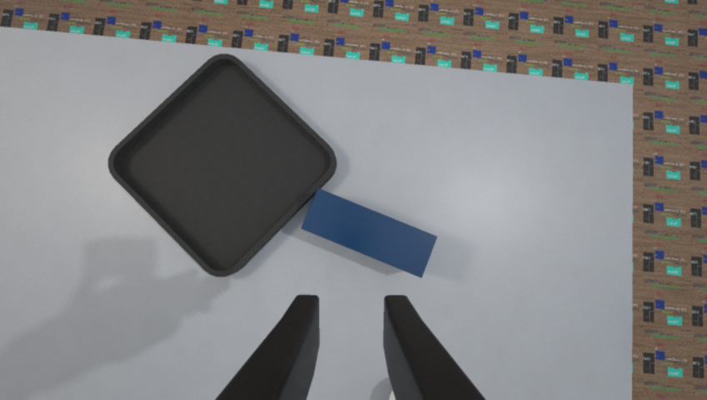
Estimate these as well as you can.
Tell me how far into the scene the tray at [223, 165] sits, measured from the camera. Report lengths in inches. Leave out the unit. 14.7
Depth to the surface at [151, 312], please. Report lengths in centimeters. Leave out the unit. 35.9
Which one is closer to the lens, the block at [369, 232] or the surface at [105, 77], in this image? block at [369, 232]
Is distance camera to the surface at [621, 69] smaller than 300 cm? Yes.
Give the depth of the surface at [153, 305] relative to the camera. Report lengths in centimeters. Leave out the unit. 36.0
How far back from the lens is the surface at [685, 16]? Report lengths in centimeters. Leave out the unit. 135.6
